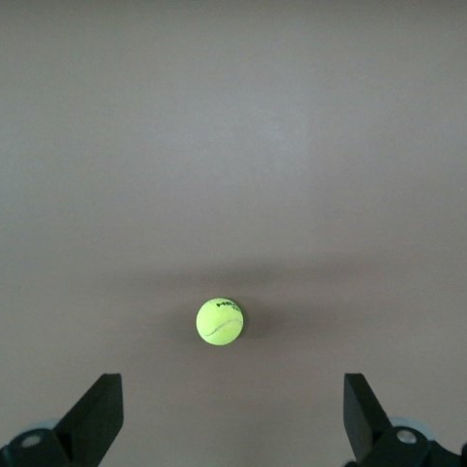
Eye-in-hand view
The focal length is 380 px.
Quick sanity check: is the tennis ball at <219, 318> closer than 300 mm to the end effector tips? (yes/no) no
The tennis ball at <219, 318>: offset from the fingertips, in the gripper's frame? 45 mm to the left / 84 mm down / 362 mm forward
